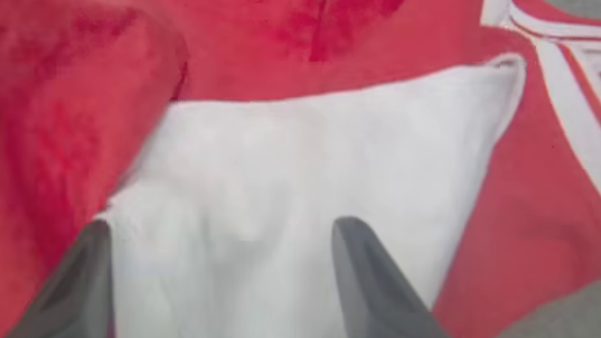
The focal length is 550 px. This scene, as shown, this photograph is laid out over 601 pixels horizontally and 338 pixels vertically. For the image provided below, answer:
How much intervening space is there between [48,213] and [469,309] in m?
0.123

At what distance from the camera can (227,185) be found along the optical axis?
122 mm

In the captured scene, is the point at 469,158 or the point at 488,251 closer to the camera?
the point at 469,158

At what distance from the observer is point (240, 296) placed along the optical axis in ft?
0.379

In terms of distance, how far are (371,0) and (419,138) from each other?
0.228 feet

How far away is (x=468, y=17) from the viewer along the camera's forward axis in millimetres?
164

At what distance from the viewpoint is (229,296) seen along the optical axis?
0.114 meters

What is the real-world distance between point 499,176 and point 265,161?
79 millimetres

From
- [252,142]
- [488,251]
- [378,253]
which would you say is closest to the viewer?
[378,253]

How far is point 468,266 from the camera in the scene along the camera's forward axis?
16.8 cm

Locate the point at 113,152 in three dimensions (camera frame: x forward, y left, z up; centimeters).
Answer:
(11.3, 4.0, 0.4)

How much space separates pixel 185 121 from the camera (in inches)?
5.10

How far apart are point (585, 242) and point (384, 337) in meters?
0.122

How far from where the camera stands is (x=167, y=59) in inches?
4.96

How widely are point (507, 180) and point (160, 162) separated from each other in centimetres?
10.5

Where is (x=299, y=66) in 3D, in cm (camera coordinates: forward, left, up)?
(19.6, 0.1, 3.6)

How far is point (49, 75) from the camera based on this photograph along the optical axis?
0.373 ft

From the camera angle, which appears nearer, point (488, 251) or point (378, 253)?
point (378, 253)

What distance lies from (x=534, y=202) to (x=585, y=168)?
18 millimetres

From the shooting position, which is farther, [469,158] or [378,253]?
[469,158]

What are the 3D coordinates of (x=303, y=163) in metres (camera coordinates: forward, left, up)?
(0.129, 0.000, 0.001)

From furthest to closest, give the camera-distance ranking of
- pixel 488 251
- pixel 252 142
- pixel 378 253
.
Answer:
pixel 488 251 → pixel 252 142 → pixel 378 253

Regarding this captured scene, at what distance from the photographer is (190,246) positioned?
0.109m
